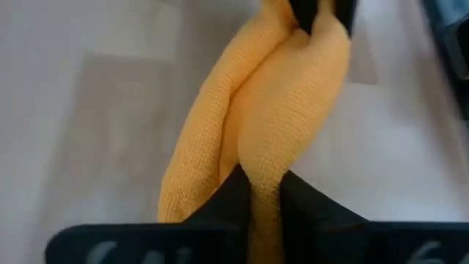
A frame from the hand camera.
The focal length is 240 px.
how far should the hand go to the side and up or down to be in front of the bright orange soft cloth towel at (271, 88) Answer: 0.4 centimeters to the right and 4.0 centimeters up
